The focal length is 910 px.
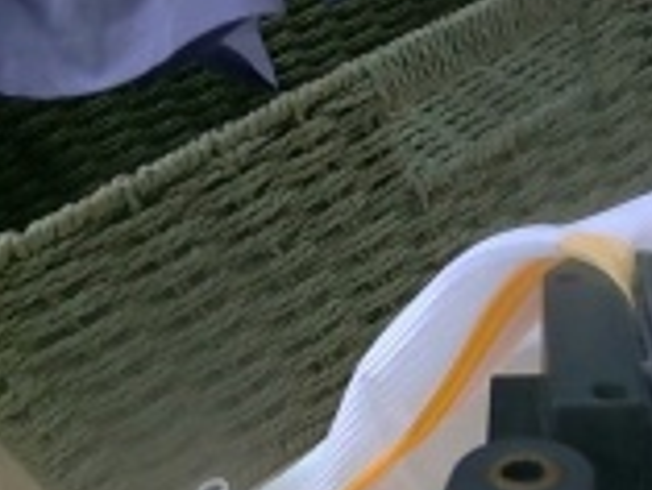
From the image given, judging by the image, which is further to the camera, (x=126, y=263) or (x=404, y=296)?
(x=404, y=296)

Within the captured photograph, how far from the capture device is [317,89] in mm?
288

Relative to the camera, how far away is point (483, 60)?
0.306 metres

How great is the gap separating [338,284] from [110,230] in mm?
76

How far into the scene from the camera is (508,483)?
6.9cm

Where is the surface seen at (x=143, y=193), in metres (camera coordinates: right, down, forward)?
(-0.050, -0.015, 0.281)

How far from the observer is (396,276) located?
325 millimetres

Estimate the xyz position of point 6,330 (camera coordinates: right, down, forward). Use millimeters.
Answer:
(-87, 25, 283)

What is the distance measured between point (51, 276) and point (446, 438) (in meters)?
0.161

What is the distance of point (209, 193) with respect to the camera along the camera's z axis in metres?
0.288

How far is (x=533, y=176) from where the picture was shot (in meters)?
0.333

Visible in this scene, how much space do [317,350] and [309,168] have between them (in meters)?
0.067

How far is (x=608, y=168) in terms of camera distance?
345mm

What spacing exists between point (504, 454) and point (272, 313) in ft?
0.795

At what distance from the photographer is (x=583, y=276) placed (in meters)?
0.111

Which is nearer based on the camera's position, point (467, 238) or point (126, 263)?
point (126, 263)

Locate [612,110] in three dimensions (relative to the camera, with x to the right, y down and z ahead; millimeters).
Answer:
(109, -52, 335)

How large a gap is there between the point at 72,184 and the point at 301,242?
257mm

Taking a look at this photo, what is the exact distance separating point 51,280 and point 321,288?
8.3 centimetres

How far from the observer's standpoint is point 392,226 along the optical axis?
31.7cm
